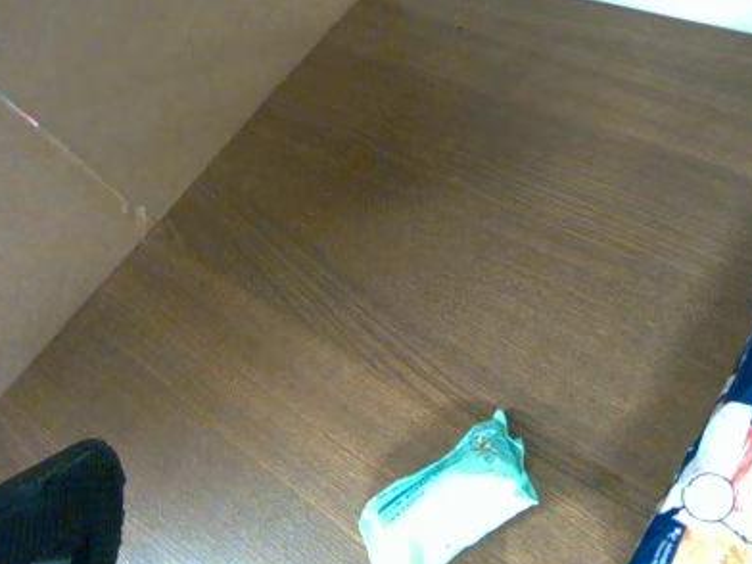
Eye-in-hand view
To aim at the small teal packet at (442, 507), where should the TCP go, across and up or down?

left by 17 millimeters, down by 223 millimeters

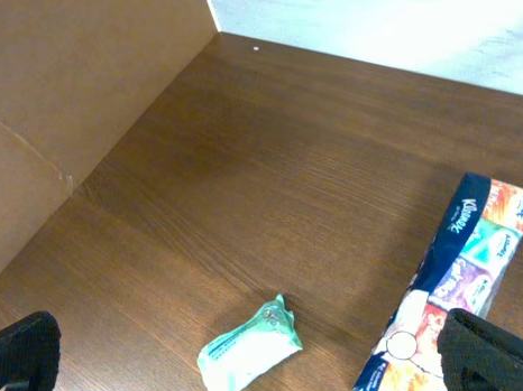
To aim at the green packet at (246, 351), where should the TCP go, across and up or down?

left by 17 millimeters, down by 228 millimeters

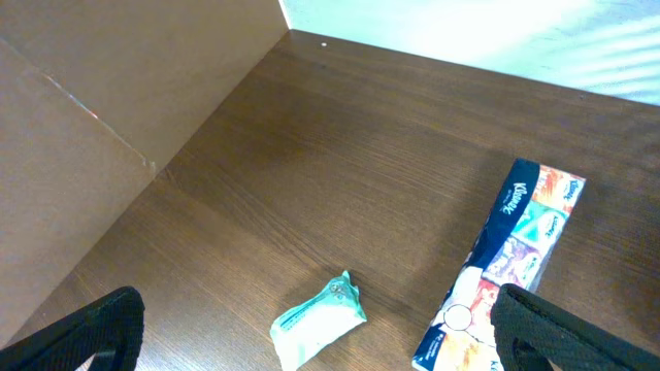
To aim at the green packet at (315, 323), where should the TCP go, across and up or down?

left by 17 millimeters, down by 228 millimeters

